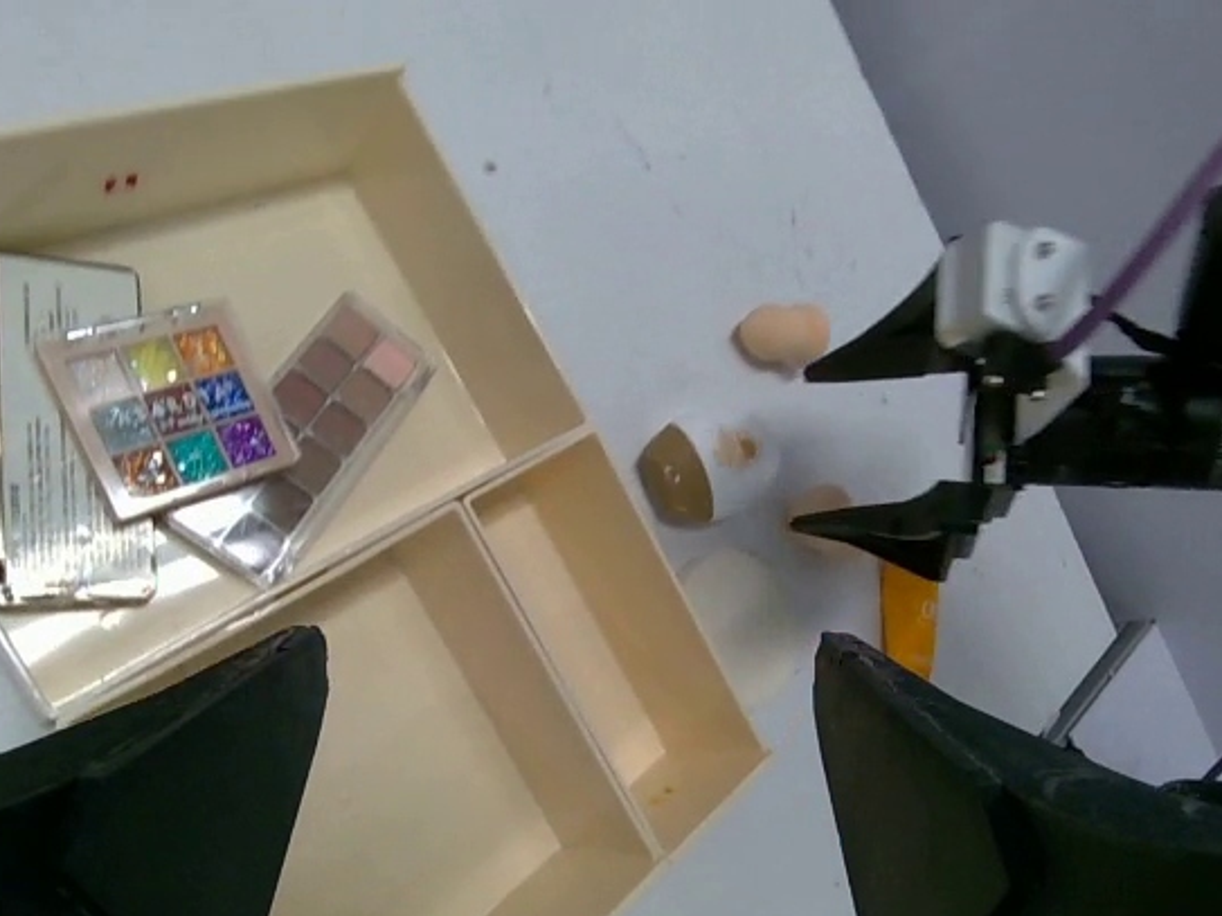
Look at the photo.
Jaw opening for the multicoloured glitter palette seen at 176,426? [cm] 6.5 cm
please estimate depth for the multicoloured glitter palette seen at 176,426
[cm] 32.6 cm
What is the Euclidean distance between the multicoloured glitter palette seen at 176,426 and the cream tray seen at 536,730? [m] 0.183 m
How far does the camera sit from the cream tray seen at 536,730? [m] 0.369 m
